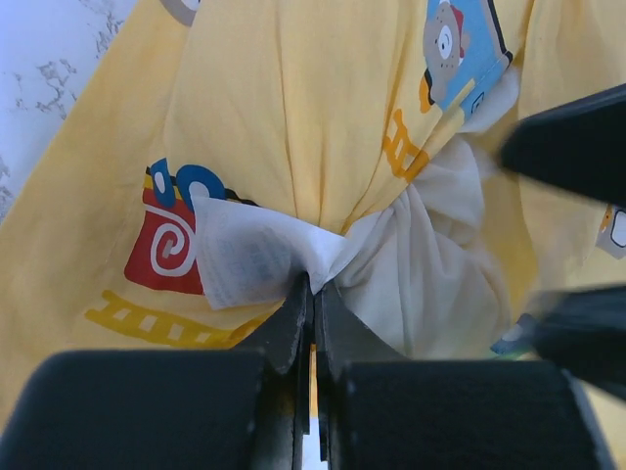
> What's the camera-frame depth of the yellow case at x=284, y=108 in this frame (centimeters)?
12.4 cm
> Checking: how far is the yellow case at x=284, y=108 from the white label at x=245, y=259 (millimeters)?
51 mm
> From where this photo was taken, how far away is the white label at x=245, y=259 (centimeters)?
12.9 cm
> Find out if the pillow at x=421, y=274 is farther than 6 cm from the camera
yes
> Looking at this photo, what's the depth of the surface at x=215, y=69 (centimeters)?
12.8 cm
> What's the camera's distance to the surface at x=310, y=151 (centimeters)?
12.3 cm
